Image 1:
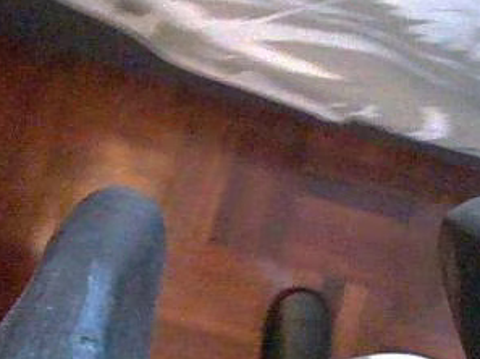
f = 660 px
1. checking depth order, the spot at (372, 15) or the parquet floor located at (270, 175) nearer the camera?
spot at (372, 15)
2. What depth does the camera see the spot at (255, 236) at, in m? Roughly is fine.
0.66
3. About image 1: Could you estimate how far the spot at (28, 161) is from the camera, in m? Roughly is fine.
0.66
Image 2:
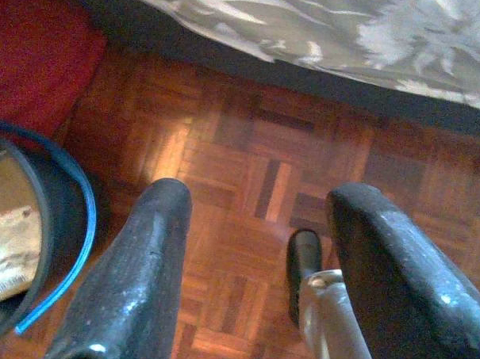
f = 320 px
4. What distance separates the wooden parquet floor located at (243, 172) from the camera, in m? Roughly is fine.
0.66
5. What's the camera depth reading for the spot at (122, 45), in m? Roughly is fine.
0.65
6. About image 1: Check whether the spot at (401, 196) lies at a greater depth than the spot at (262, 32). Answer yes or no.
Yes.
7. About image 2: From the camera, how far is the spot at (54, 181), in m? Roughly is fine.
0.42
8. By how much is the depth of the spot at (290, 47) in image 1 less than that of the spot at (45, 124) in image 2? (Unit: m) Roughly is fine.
0.22
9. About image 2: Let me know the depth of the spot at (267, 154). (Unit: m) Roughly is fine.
0.67
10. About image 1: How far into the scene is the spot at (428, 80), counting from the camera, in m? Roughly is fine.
0.37
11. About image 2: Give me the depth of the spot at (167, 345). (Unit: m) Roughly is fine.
0.07
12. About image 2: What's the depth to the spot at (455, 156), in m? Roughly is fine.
0.68
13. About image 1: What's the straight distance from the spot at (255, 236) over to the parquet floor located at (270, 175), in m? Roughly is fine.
0.06
